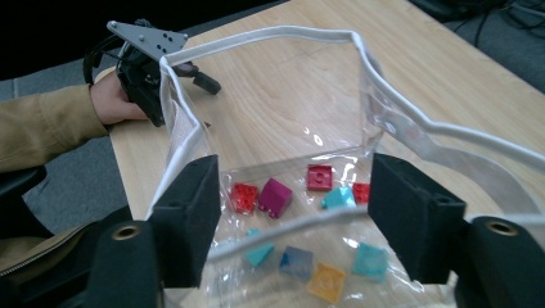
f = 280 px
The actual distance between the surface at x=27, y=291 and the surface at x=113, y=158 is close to 35 inches.
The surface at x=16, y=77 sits 56 inches from the camera.
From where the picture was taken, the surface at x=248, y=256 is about 11 inches away.
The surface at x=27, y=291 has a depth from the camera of 14 inches.
